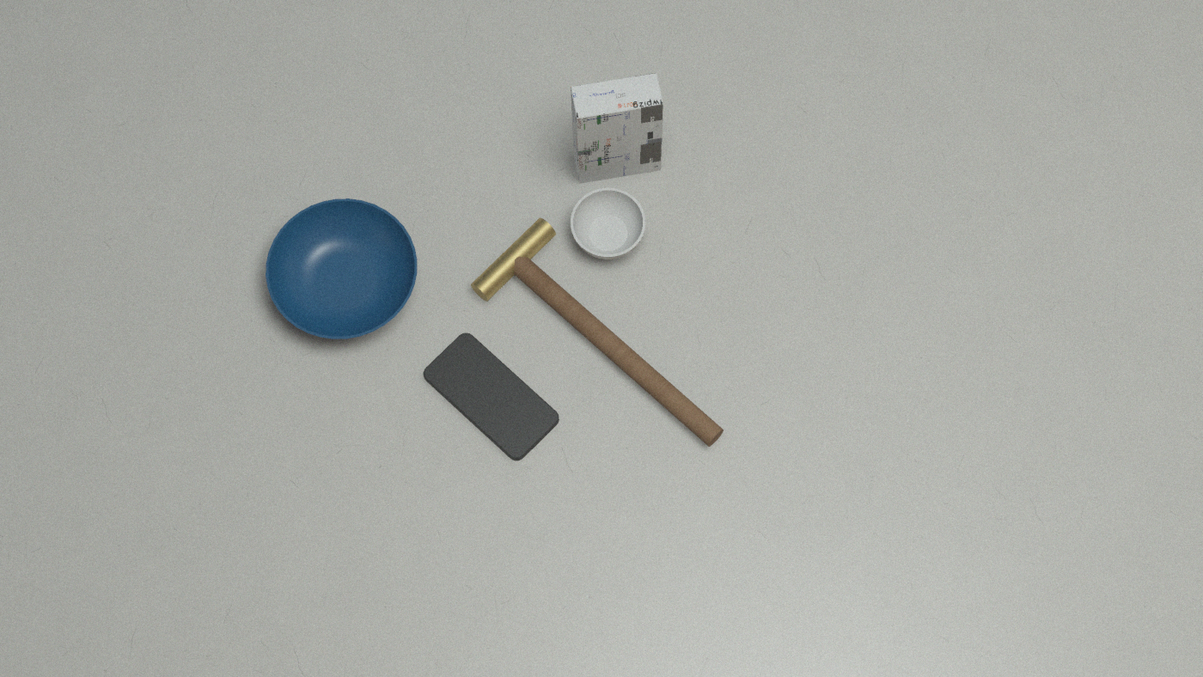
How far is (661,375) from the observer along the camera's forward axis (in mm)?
2631

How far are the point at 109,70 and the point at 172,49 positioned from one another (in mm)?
76

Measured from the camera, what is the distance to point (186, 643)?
2551mm

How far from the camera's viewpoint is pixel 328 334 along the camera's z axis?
264.1 centimetres

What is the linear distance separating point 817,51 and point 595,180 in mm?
305

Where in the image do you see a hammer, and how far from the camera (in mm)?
[589, 326], 2647 mm

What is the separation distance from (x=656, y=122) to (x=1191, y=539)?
0.733m

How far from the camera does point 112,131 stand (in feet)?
9.063

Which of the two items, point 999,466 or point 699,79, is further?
point 699,79

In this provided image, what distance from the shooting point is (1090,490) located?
260.3cm

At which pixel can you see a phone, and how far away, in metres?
(491,396), 2.637 metres

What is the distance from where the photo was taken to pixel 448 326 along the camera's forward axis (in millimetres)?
2675

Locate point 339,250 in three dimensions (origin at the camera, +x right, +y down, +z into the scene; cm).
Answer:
(-29.5, -9.9, 270.4)

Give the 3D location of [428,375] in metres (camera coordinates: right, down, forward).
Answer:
(-0.191, 0.040, 2.647)

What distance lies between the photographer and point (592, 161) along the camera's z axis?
2.685 m

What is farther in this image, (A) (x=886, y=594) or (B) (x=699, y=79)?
(B) (x=699, y=79)

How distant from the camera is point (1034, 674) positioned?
2532mm

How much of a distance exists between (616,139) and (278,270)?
40.3cm
